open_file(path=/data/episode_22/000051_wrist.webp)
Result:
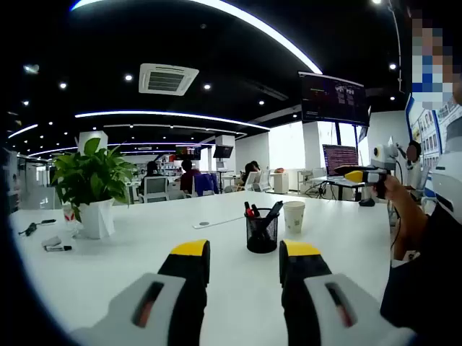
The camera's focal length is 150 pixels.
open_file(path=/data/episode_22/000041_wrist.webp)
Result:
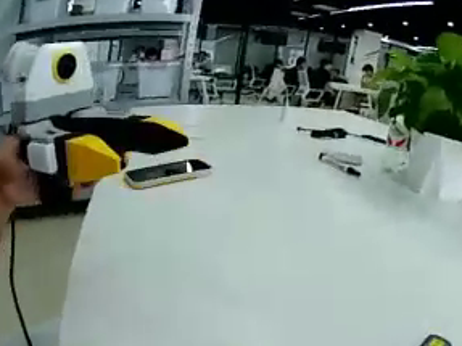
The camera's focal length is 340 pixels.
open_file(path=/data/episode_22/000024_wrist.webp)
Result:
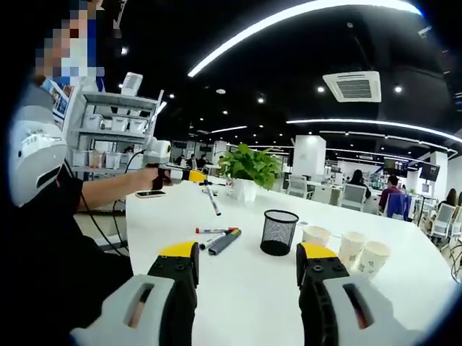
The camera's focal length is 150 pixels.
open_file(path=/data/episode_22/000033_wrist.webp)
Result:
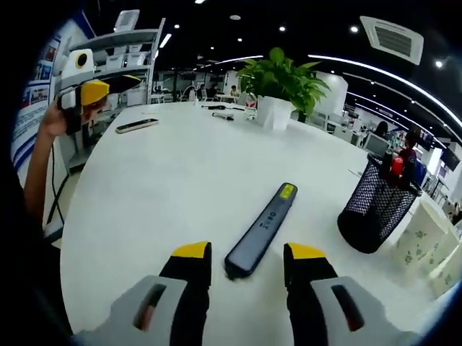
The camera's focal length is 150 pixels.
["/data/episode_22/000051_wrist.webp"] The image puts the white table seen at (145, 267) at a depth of 24.8 centimeters.
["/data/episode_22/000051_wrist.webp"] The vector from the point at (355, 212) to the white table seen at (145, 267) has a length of 79.1 centimeters.
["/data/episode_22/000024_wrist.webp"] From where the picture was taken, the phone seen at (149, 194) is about 67.9 centimeters away.
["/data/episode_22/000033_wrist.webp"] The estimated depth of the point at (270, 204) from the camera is 16.7 centimeters.
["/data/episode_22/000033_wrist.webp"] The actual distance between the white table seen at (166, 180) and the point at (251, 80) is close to 51.7 centimeters.
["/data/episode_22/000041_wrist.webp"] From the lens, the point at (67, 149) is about 21.9 centimeters away.
